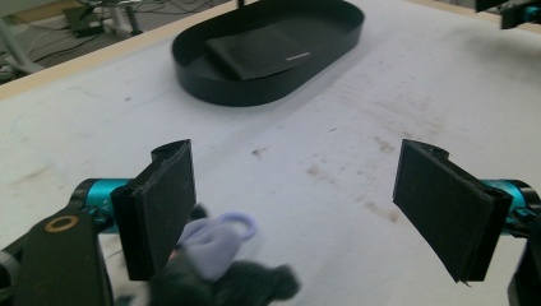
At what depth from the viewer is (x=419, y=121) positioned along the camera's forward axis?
27.6 cm

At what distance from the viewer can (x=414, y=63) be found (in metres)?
0.359

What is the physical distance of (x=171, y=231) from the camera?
85mm

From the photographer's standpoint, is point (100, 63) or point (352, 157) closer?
point (352, 157)

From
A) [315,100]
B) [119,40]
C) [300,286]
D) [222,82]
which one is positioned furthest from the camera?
[119,40]

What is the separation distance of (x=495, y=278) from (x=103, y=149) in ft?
0.991

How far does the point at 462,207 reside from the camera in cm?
7.4

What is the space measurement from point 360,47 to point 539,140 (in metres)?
0.224

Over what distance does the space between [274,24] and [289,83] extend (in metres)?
0.180

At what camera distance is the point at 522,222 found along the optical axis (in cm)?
7.0

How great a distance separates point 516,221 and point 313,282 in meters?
0.120

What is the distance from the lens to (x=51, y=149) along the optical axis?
234 millimetres

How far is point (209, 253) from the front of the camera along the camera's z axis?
12.7 cm

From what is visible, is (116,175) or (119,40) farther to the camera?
(119,40)

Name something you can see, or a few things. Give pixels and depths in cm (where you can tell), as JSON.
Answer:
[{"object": "dark fuzzy tuft", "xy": [255, 283], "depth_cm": 12.6}, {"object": "ring", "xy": [220, 240]}]

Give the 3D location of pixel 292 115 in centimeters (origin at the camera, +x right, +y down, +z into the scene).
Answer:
(2.2, -3.7, 27.5)

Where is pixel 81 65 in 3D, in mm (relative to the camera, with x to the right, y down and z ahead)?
(-252, -116, 364)

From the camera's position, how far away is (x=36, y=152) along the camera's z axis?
0.231 m
